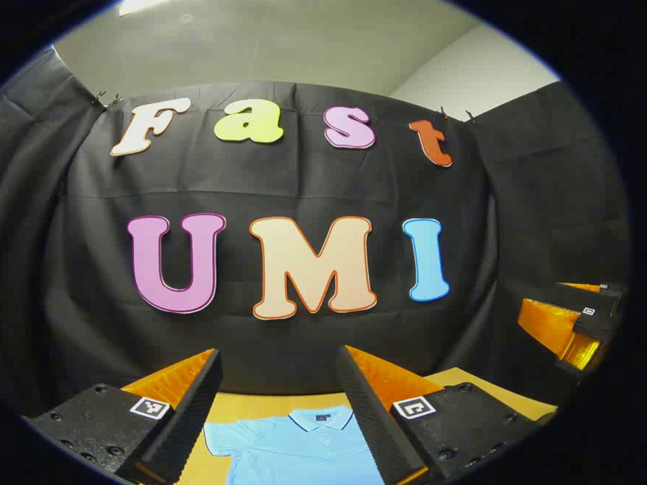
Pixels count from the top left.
Could you estimate how far the tan wooden table near [246, 407] is from the camera in centimetres?
That's 46.8 cm.
In this picture, how far from the camera is the point at [230, 250] in centimetres?
56.2 cm, roughly.
Can you tell how far the point at [338, 164] is from the camera in centimetres?
Around 72.1 cm.
how far is the point at [331, 345] from the tan wooden table near [246, 407] in real life
In centimetres, please.
31.8 cm or so.
Estimate the true distance between the point at [338, 164] and the point at [230, 250]. In centimetres, please.
About 45.4 cm, straight-line.
Measure the point at [244, 228] to the point at [354, 91], straight line. In centimetres, please.
roughly 89.5 cm
